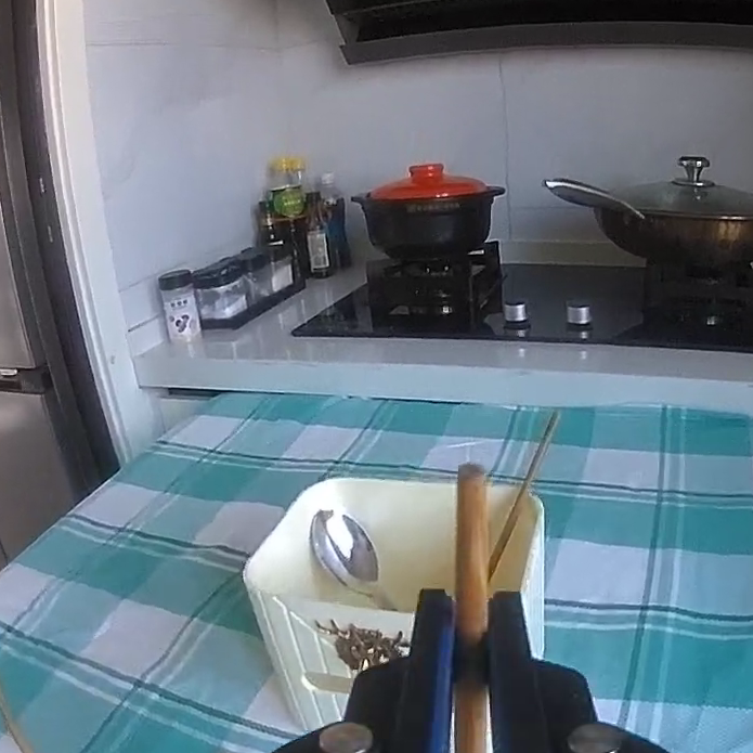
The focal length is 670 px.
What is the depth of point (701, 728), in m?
0.377
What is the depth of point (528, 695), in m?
0.086
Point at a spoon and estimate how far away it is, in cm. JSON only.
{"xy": [346, 547], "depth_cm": 44.6}
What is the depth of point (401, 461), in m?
0.721
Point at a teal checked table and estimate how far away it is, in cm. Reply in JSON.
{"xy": [690, 547], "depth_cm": 54.7}
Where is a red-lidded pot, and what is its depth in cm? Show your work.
Position in the image: (432, 208)
Endpoints: (365, 222), (493, 202)
Size in the image = √((493 - 365)² + (222 - 202)²) = 130 px
Physical size ≈ 20.6 cm
Distance from the camera = focal length × physical size / size in the image = 670 × 20.6 / 130 = 106.2 cm
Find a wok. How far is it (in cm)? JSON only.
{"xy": [690, 222], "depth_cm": 81.9}
